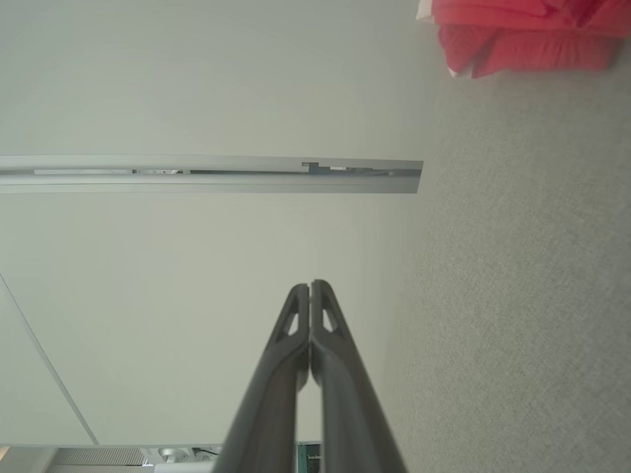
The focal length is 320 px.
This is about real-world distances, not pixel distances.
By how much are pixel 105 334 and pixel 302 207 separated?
2.068 ft

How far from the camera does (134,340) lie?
2.742 ft

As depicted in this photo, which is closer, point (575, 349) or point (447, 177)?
point (575, 349)

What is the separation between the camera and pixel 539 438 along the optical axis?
168 millimetres

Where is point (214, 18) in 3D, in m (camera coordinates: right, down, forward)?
(-0.173, -0.372, 0.573)

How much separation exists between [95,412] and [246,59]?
3.537 feet

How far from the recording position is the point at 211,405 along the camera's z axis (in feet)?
3.049

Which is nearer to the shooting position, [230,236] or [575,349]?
[575,349]

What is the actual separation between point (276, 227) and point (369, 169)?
0.235 meters

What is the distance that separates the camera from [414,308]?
0.369 meters

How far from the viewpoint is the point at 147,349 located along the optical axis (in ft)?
2.785

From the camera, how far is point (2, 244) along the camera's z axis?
28.49 inches

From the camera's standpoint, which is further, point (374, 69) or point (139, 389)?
point (139, 389)

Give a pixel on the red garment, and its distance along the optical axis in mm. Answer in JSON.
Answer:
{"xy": [528, 33], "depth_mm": 185}

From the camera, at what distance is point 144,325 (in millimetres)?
818

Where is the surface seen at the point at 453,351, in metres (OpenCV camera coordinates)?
(0.116, 0.097, 0.268)

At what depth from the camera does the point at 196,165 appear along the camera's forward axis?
0.676 meters

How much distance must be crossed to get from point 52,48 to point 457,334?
0.797 metres
